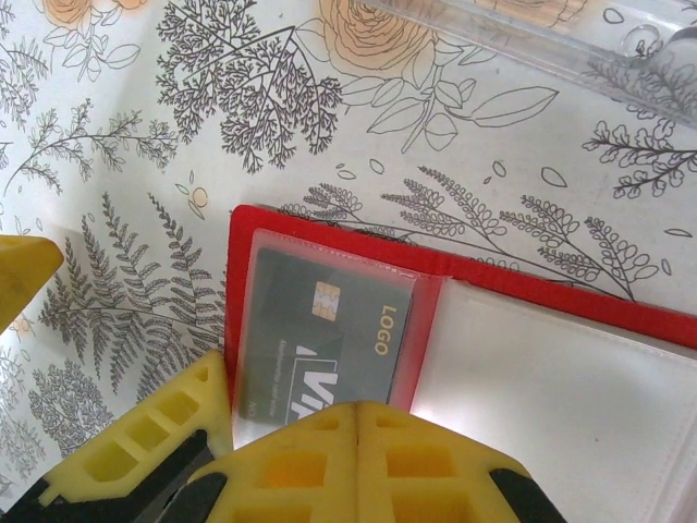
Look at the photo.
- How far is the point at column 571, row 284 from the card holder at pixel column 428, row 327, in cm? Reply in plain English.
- Taking depth into account, the point at column 571, row 284 and the card holder at pixel column 428, row 327 are 3.8cm apart.
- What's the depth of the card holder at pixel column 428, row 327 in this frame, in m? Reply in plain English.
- The depth of the card holder at pixel column 428, row 327 is 0.118m.
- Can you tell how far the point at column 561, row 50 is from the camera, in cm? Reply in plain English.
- The distance between the lens and the point at column 561, row 50 is 10.1cm.
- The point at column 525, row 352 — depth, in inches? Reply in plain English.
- Seen from the camera, the point at column 525, row 352 lies at a depth of 4.3in.
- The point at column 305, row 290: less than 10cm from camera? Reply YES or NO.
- NO
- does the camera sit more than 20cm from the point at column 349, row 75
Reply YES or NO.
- NO
